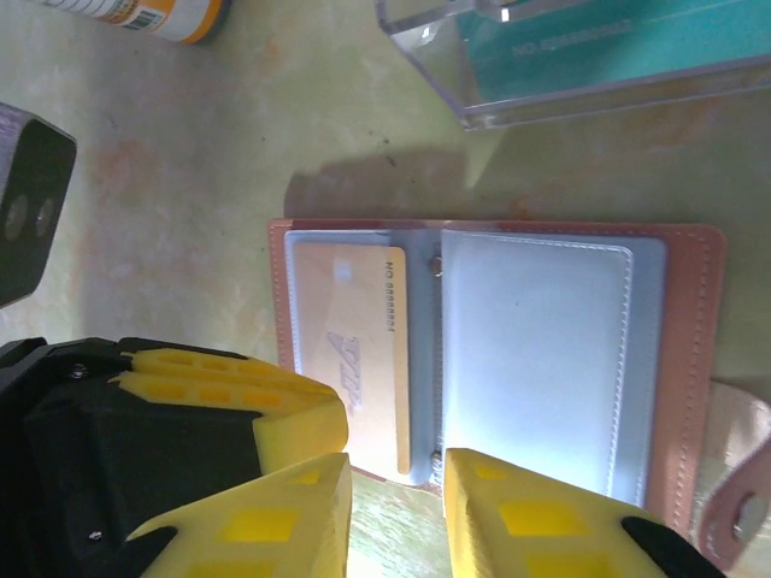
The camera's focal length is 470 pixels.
**how far the yellowish-orange credit card near (349,289) from gripper fingers
A. 273 mm B. 156 mm C. 89 mm D. 51 mm**
C. 89 mm

